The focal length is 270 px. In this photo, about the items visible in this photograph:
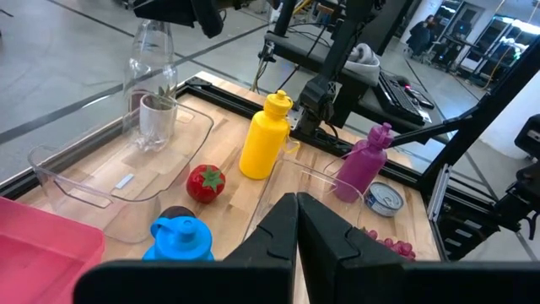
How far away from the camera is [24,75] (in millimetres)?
2040

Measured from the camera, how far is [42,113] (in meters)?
1.788

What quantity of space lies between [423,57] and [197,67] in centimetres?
422.0

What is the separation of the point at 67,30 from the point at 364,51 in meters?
3.160

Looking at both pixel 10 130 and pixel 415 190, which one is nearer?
pixel 415 190

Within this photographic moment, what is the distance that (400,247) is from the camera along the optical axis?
0.499 m

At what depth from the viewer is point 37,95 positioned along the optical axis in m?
1.916

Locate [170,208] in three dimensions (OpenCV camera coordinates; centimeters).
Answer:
(-15.3, 8.1, 41.1)

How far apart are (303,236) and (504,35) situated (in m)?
6.148

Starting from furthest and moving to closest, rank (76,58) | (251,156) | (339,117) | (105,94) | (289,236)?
1. (76,58)
2. (105,94)
3. (339,117)
4. (251,156)
5. (289,236)

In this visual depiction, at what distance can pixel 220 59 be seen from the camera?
345.0 centimetres

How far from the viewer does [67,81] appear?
2.143 metres

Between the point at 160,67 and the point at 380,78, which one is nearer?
the point at 160,67

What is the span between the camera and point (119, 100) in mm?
2157

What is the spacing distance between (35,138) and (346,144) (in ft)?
5.950

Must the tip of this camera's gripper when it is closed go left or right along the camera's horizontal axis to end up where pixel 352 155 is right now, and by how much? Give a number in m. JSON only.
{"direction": "right", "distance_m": 0.160}

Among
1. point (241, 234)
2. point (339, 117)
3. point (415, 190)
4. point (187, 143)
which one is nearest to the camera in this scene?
point (241, 234)

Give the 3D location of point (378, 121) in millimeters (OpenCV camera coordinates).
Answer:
(399, -125, 1023)

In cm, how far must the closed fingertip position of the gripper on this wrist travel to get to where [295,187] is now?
51.1

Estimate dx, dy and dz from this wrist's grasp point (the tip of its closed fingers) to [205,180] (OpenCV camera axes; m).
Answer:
(-0.124, 0.025, 0.357)

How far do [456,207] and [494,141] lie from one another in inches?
153.18

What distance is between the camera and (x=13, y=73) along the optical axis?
2.016 meters

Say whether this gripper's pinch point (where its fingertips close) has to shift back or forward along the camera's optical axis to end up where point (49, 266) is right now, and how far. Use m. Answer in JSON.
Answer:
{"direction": "forward", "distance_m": 0.232}

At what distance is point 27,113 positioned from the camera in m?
1.745

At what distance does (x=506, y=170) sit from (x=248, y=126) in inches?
155.40

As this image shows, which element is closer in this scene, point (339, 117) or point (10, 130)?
point (339, 117)

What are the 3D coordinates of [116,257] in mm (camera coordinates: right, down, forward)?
(-217, 142, 376)
